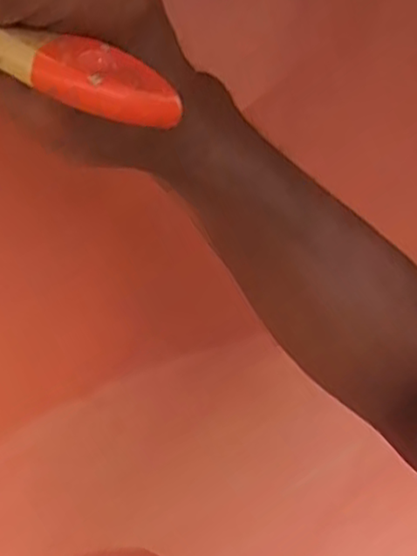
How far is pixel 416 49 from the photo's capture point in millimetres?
557

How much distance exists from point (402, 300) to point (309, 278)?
2.37 inches

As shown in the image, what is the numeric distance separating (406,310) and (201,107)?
0.16 m

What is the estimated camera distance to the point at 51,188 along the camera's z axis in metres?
0.41

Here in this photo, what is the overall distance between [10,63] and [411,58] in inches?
16.83

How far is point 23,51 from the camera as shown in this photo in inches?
8.63

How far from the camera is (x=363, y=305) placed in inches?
13.90

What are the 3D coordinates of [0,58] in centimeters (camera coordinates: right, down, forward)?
(-6.9, -7.2, 22.3)

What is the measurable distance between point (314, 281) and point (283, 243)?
30mm

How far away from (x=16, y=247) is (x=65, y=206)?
1.74 inches

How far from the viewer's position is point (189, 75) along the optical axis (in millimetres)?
284

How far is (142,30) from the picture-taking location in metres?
0.23

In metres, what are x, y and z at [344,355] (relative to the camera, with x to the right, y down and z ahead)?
(0.077, 0.045, 0.368)

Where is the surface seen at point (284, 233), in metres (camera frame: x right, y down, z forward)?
(0.037, -0.021, 0.327)

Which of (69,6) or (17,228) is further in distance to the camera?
(17,228)

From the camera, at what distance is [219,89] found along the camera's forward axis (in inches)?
12.42

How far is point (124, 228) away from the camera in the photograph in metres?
0.43

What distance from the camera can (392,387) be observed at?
377 millimetres

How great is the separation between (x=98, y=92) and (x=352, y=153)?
54.9 centimetres
